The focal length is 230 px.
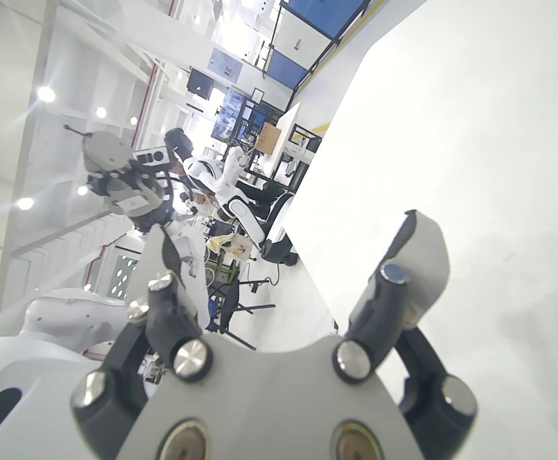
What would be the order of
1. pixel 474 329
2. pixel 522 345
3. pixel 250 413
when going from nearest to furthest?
pixel 250 413, pixel 522 345, pixel 474 329

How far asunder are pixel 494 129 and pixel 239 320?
370.9cm

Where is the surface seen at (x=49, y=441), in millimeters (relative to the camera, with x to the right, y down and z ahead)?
(-250, 229, 240)

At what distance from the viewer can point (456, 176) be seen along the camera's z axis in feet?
0.73

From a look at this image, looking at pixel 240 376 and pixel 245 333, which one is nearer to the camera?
pixel 240 376

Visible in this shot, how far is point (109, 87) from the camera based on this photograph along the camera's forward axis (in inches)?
156.02

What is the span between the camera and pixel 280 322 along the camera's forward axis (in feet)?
6.99

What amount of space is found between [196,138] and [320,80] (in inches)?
134.80

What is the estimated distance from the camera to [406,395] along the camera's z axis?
76 millimetres

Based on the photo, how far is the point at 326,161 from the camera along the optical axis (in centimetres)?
56.0

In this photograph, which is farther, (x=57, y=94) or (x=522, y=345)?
(x=57, y=94)

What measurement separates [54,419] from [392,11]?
303.6 centimetres

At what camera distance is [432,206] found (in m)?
0.24

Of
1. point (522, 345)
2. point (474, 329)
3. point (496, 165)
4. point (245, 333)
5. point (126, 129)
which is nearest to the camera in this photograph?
point (522, 345)

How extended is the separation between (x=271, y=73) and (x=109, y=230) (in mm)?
5135

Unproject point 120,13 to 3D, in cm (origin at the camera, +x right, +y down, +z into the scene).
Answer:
(-265.5, -364.4, 326.1)

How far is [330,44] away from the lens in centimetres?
312.3

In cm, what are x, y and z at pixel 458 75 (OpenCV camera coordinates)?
(23.6, -20.4, 25.9)

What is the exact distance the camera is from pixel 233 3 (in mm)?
4308

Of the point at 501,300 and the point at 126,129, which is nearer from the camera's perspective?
the point at 501,300

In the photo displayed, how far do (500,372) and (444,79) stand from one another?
0.34m

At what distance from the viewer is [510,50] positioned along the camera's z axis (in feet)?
0.68

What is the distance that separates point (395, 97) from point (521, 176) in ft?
0.92
